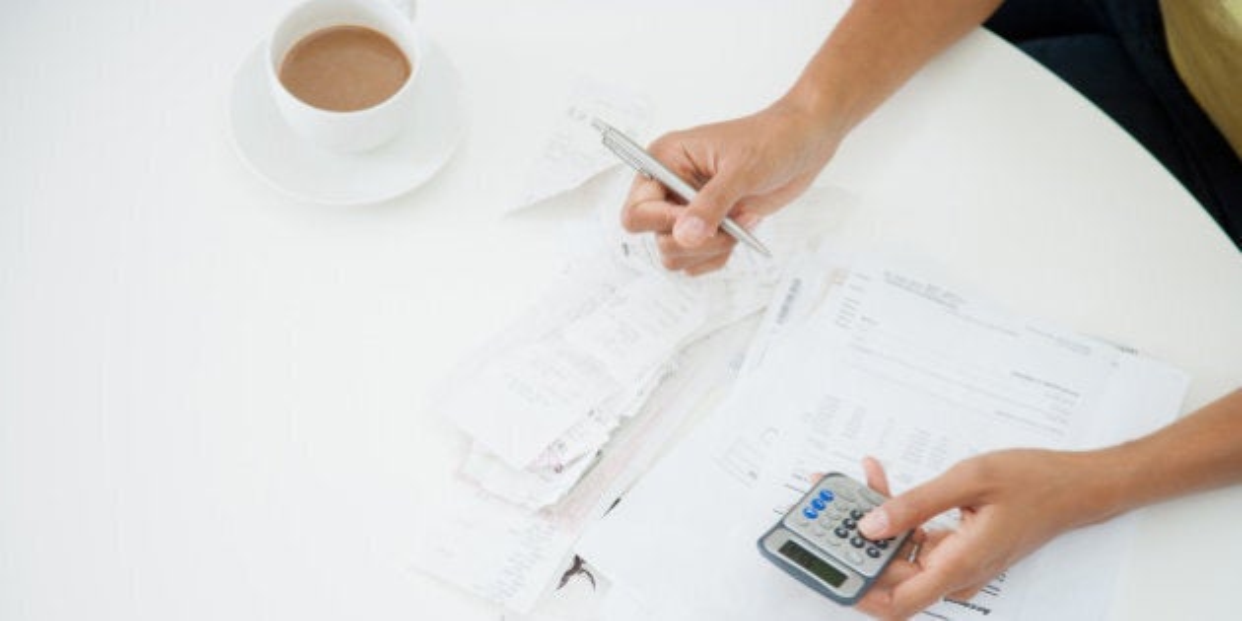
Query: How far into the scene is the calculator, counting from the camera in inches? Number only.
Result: 38.7
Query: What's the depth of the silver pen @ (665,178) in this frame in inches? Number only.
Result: 40.8
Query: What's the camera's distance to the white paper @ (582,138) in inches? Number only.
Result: 43.2
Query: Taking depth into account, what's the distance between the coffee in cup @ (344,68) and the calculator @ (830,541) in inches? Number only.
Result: 16.5
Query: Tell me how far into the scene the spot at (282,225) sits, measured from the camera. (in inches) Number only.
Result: 42.0
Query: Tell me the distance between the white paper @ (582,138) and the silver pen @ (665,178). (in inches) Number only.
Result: 3.4
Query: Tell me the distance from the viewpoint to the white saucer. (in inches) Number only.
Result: 42.0
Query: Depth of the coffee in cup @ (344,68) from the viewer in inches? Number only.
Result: 41.2
